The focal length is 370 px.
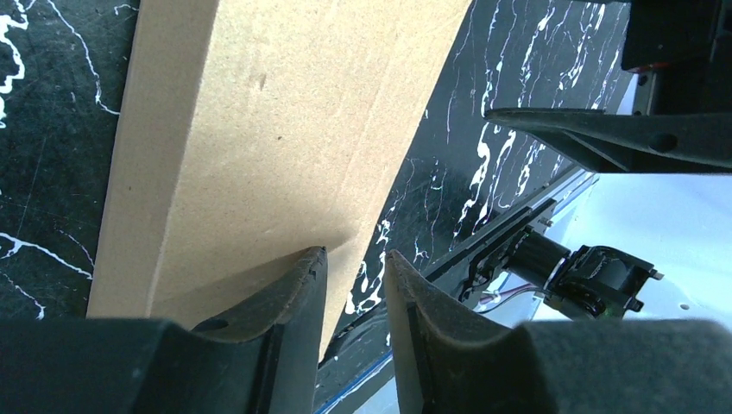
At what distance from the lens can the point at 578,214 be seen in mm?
710

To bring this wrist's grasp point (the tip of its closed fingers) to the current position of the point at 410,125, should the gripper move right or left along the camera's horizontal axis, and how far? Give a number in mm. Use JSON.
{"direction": "right", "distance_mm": 22}

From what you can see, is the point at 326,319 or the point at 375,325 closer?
the point at 326,319

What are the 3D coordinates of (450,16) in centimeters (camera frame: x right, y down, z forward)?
(3.2, -6.8, 13.1)

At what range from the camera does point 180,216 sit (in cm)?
9.6

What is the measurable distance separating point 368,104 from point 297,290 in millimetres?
64

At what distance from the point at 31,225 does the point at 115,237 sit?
2.8 centimetres

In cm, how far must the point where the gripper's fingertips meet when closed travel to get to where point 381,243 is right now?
12.7

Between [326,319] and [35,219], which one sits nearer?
[35,219]

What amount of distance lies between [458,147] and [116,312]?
0.240 m

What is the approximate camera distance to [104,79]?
115 mm

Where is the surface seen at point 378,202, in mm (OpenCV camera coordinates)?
(8, -3, 156)

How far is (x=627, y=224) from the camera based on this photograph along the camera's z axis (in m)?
0.657

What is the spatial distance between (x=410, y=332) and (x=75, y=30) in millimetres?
123

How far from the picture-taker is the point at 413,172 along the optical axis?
0.852 feet

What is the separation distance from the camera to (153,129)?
0.101 m

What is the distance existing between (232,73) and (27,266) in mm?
104

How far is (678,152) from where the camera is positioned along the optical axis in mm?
153

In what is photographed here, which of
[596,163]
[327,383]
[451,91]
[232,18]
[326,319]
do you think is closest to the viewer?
[232,18]

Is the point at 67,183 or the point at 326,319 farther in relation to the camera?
the point at 326,319

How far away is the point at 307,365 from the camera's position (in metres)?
0.102

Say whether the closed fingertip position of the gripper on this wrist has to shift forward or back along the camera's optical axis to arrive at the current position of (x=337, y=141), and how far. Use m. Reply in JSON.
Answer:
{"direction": "back", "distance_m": 0.028}

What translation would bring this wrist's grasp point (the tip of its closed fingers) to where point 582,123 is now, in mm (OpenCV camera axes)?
(108, -59, 26)

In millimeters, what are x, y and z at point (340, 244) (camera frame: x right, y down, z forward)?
(-8, 14, 152)

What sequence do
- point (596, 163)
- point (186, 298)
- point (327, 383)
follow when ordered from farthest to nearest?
point (327, 383), point (596, 163), point (186, 298)

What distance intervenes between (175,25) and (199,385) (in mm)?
86

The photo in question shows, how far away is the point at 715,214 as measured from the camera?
0.554 m
